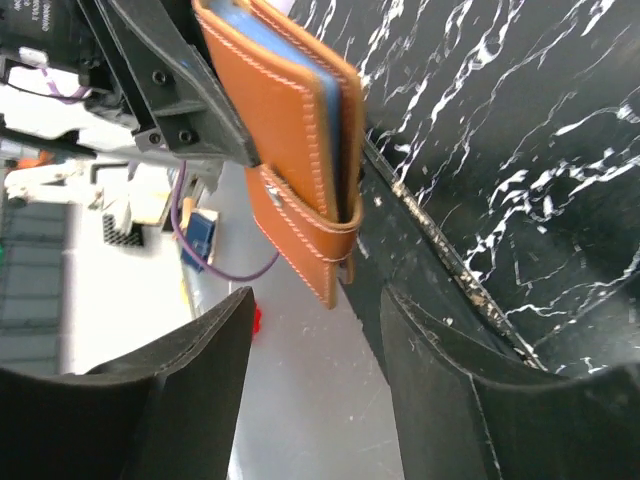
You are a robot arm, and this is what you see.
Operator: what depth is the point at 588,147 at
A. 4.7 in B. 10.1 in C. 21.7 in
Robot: B
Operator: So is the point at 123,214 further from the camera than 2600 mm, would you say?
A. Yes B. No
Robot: B
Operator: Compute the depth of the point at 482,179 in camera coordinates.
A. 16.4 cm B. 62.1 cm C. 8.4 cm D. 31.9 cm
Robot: D
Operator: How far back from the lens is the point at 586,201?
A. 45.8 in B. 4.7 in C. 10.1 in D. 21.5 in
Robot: C
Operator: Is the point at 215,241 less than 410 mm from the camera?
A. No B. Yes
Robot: A
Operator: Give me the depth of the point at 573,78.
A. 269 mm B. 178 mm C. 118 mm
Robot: A
